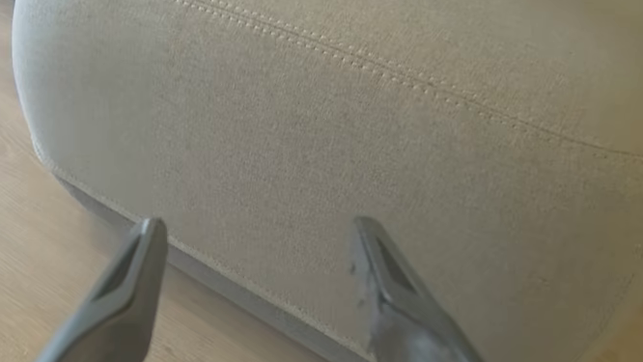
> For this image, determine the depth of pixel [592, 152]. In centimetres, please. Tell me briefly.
That's 28.1 cm.
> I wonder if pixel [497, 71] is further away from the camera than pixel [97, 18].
No.
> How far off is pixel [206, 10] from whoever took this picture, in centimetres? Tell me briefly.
33.0 cm or so.
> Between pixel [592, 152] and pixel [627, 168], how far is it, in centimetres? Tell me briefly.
~2.2 cm
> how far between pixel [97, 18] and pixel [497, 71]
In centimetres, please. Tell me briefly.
Somewhere around 29.7 cm.
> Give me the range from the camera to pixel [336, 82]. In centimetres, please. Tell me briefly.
It's roughly 30.6 cm from the lens.
